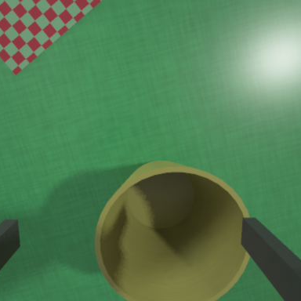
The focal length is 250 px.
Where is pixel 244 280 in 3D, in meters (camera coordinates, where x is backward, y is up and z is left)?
(-0.243, -0.124, -0.089)

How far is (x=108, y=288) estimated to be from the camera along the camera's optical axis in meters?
0.24

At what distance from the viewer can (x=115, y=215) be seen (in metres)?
0.18

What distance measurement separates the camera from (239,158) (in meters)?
0.22

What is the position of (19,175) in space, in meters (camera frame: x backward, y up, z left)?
(-0.213, -0.022, 0.113)

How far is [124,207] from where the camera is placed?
20.4 centimetres

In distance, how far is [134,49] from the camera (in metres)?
0.20

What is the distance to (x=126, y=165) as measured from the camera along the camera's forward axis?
217mm

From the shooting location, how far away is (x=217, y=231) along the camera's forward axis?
180mm

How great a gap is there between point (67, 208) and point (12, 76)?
11.9 centimetres

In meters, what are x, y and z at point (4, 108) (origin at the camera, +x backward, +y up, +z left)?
(-0.203, 0.034, 0.120)

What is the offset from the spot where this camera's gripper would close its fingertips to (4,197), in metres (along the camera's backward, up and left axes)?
(-0.099, -0.003, 0.118)

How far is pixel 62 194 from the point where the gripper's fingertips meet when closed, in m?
0.12

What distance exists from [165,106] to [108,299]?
18.8 cm

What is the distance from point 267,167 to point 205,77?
0.10 m

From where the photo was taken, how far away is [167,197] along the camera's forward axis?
0.22 m

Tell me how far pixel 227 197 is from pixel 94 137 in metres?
0.12

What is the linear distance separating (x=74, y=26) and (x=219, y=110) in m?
0.14

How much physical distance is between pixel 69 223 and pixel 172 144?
11.5 centimetres

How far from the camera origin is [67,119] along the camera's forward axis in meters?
0.21
